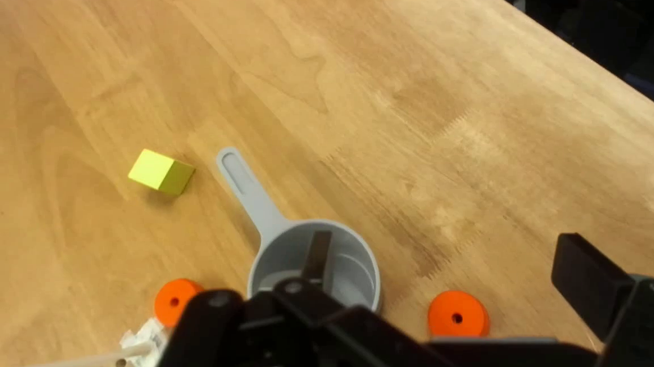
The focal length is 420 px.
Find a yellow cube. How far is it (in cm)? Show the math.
Position in the image: (160, 172)
Edge pixels: (154, 188), (167, 157)
Span in the image = √((167 − 154)² + (188 − 157)²) = 34 px
Real span ≈ 2.8 cm
Depth = focal length × real span ÷ span in the image = 420 × 2.8 ÷ 34 = 34.6 cm
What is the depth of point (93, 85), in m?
0.430
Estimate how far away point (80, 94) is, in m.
0.430
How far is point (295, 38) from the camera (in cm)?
40.3
